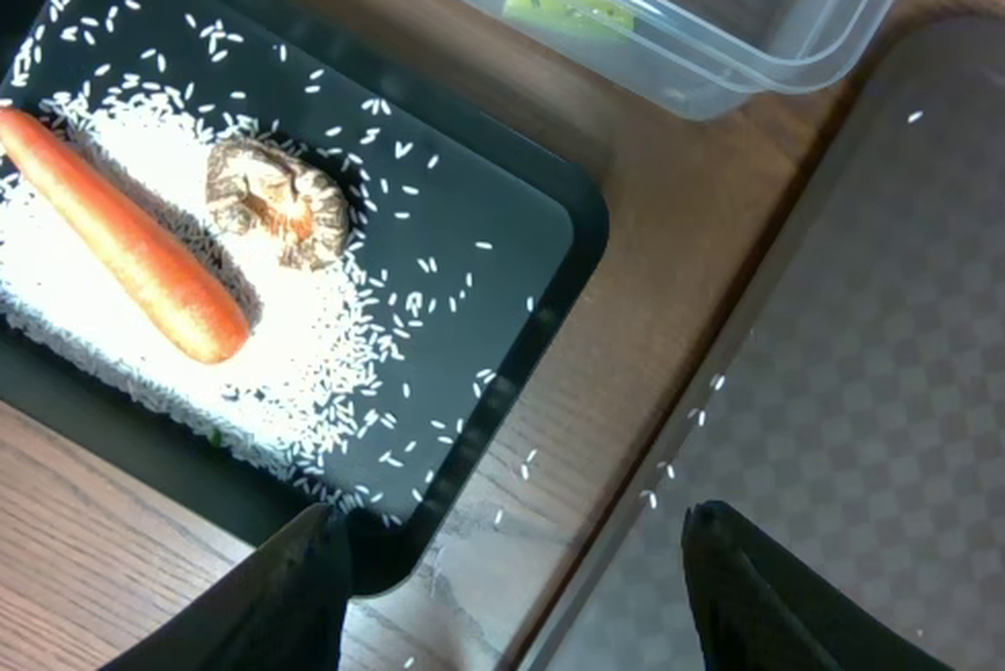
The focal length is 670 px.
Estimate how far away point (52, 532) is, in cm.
30.1
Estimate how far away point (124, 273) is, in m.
0.261
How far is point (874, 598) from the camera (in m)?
0.291
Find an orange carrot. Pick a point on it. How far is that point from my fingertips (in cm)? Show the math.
Where the fingertips would meet: pixel (511, 538), depth ~ 9.5 cm
Orange carrot: pixel (181, 298), depth ~ 26.0 cm
Ahead = object depth - fingertip depth = 26.0 - 9.5 = 16.5 cm
Right of the fingertips ~ -13.1 cm
Down from the fingertips ~ -3.5 cm
Straight-line distance = sqrt(ahead**2 + right**2 + down**2) = sqrt(16.5**2 + (-13.1)**2 + (-3.5)**2) = 21.4 cm
